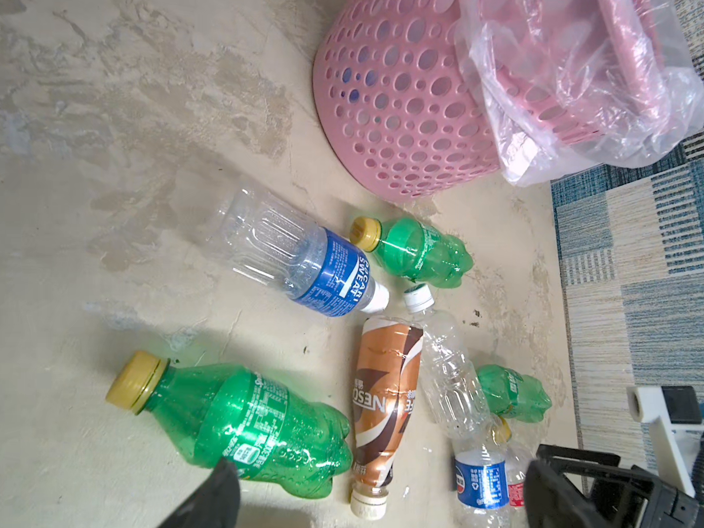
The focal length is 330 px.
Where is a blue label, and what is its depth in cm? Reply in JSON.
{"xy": [335, 292], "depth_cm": 26.3}
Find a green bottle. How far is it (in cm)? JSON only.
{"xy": [223, 412], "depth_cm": 19.4}
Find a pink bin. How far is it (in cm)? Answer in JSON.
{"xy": [405, 124], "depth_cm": 29.0}
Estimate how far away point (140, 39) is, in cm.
24.8
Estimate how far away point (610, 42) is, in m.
0.18
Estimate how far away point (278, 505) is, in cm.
26.2
